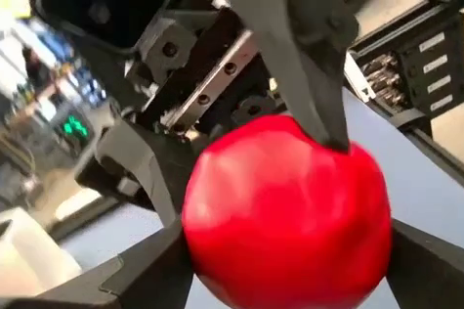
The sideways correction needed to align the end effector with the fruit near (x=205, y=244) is 0.9 inches to the left.
